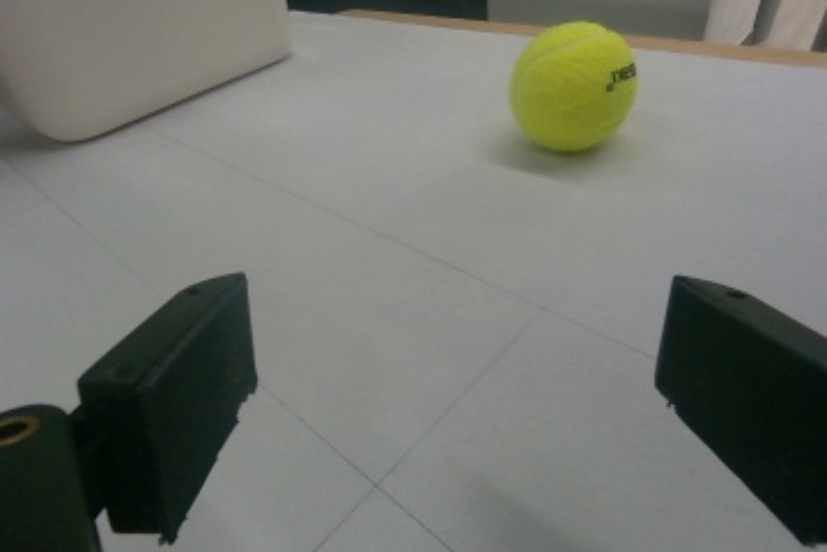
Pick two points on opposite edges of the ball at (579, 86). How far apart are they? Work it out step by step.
Real size ≈ 6.2 cm
Opposite edges: (511, 86), (637, 86)
Size in pixels = 637 − 511 = 126 px
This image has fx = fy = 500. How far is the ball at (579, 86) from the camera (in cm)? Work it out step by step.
Depth = focal length × real size ÷ size in pixels = 500 × 6.2 ÷ 126 = 24.6 cm
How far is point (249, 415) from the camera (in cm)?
17.3
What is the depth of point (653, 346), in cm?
17.5
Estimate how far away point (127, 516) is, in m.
0.068
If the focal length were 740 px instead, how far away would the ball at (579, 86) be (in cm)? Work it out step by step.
Depth = focal length × real size ÷ size in pixels = 740 × 6.2 ÷ 126 = 36.4 cm
